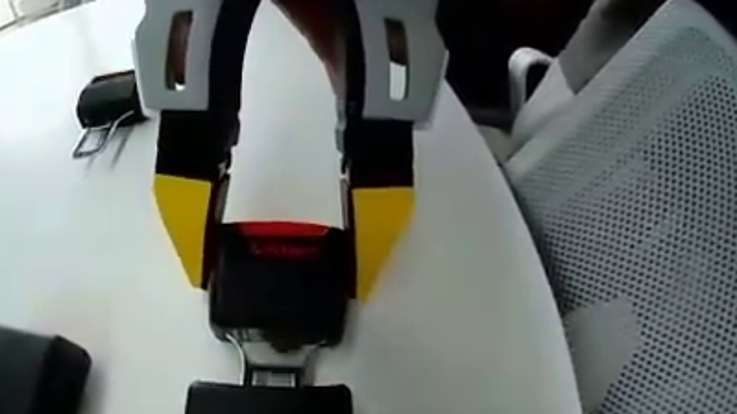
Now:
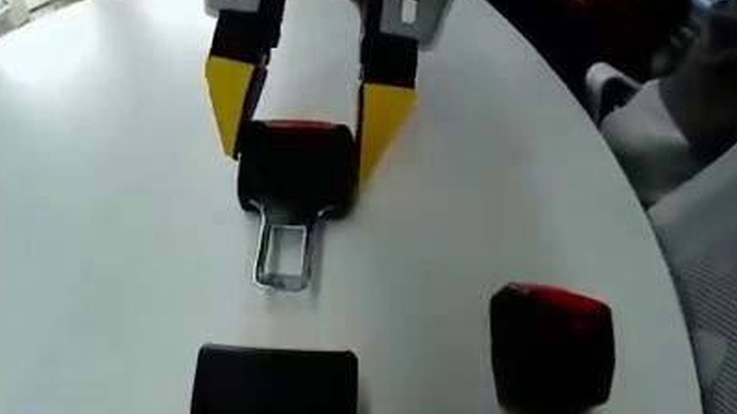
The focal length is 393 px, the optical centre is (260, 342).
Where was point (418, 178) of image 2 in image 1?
hidden
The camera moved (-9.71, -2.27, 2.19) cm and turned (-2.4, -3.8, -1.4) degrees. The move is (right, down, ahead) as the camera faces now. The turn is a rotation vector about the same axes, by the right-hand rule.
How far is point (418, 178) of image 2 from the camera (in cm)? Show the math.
Match in image 1: hidden, so can't triangulate
Depth by eye ≈ 16.4 cm
